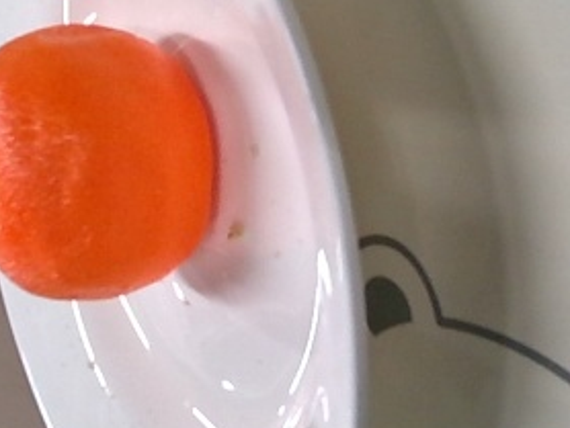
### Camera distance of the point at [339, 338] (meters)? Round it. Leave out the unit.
0.14

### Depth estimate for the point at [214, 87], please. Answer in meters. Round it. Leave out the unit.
0.21

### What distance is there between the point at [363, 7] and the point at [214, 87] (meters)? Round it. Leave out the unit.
0.06

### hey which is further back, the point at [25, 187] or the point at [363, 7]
point at [25, 187]

